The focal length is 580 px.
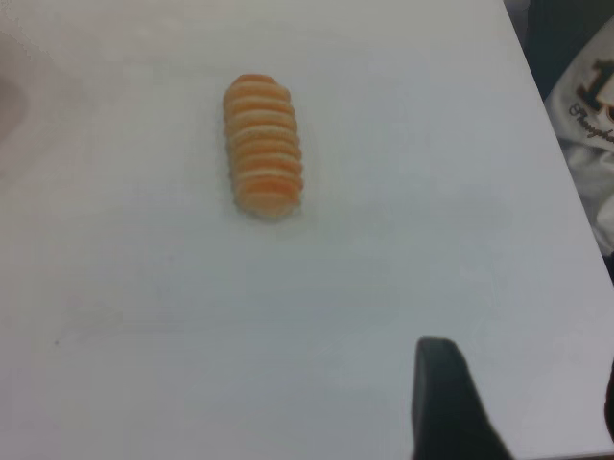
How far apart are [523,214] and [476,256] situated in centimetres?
6.4

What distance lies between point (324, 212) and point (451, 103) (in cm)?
18.2

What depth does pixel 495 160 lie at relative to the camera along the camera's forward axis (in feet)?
1.788

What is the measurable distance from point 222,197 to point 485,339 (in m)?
0.248

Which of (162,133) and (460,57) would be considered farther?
(460,57)

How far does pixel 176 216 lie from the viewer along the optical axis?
50.1 cm

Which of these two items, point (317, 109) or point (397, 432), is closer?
point (397, 432)

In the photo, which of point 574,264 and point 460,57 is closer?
point 574,264

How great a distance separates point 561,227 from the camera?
1.674 ft

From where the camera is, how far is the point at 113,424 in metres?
0.413

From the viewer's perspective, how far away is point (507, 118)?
572mm

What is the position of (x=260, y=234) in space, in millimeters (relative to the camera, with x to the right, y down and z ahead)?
(-35, 0, 495)

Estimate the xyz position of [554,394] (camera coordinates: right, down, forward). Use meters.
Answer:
(0.187, 0.118, 0.436)

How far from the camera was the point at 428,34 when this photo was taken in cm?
62.8

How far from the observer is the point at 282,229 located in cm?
49.8

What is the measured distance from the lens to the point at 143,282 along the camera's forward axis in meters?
0.469

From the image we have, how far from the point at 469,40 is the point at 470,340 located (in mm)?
339

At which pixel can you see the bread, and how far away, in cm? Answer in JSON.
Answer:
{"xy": [264, 146], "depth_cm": 49.5}
